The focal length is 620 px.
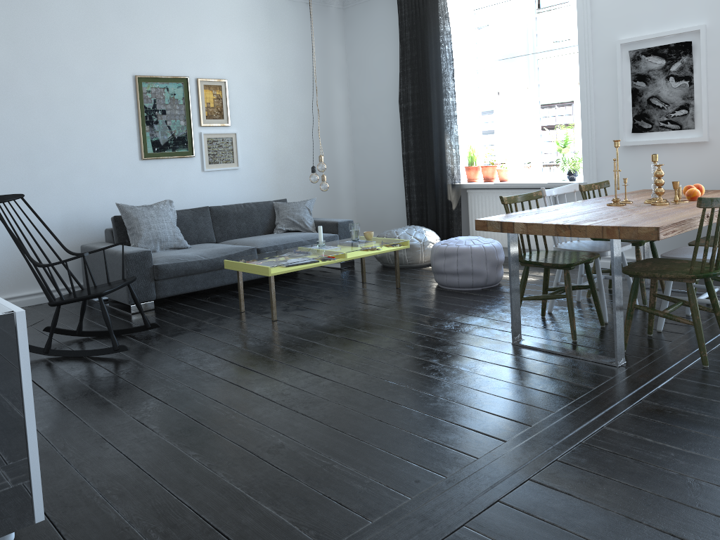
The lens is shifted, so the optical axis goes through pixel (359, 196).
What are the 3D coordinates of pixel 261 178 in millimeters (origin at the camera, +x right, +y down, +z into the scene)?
(-1108, -201, 6944)

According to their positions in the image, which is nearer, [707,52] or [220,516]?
[220,516]

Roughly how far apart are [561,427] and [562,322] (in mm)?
1548

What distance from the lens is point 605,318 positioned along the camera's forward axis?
3.80m

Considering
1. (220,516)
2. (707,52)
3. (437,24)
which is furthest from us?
(437,24)

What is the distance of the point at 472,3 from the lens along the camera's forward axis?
271 inches

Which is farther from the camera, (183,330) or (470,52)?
(470,52)

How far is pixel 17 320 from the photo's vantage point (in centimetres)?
173

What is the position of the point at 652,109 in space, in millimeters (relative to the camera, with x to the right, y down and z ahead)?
(2403, -713, 5079)

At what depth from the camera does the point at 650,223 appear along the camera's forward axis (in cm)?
291

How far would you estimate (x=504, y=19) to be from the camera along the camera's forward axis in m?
6.61

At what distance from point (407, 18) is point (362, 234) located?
270cm

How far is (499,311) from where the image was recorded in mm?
4229

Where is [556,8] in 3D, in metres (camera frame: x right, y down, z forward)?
(1.95, -1.86, 6.16)

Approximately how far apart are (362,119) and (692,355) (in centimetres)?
513

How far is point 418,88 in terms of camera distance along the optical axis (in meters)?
6.75

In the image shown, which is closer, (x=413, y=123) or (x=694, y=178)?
(x=694, y=178)

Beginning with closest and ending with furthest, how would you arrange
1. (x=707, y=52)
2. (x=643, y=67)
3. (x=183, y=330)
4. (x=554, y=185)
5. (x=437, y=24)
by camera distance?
1. (x=183, y=330)
2. (x=707, y=52)
3. (x=643, y=67)
4. (x=554, y=185)
5. (x=437, y=24)

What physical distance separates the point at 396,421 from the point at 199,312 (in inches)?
101

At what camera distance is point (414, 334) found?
382 centimetres

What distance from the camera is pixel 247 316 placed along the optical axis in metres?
4.51

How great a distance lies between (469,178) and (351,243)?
455 cm

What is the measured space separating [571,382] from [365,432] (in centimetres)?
105
